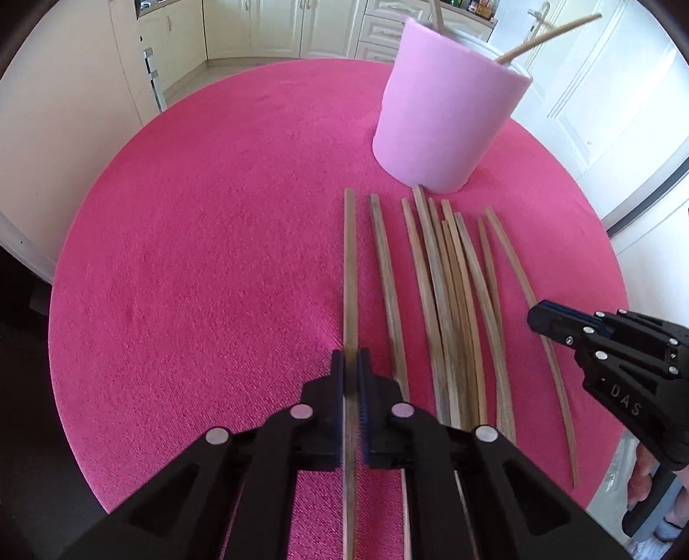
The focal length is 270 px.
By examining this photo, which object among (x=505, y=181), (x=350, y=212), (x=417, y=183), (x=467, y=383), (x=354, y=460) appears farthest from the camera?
(x=505, y=181)

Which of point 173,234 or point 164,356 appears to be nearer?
point 164,356

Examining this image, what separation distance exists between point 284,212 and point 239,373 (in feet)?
0.326

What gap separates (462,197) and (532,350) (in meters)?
0.129

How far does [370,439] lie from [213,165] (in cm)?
20.1

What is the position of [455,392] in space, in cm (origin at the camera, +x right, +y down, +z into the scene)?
(6.0, 6.0, 12.9)

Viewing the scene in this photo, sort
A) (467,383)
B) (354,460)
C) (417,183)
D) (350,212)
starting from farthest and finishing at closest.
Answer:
1. (417,183)
2. (350,212)
3. (467,383)
4. (354,460)

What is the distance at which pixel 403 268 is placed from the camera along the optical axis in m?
0.161

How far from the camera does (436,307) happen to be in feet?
0.500

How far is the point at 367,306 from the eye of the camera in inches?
5.82

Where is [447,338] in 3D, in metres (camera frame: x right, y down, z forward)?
(0.057, 0.032, 0.142)

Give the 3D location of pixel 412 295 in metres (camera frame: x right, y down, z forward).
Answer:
(0.040, 0.009, 0.155)

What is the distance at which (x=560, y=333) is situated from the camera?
0.129 meters

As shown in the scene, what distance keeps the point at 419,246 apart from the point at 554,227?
0.563ft

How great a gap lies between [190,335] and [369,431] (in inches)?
4.14

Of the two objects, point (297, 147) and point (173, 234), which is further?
point (297, 147)

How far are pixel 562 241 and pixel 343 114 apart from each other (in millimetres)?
246

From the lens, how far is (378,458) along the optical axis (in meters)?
0.065

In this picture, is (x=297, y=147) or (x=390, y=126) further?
(x=297, y=147)

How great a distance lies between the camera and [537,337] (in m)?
0.154

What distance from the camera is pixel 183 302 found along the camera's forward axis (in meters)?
0.132

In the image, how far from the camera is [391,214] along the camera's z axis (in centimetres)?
17.8

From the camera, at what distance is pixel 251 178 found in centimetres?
17.4
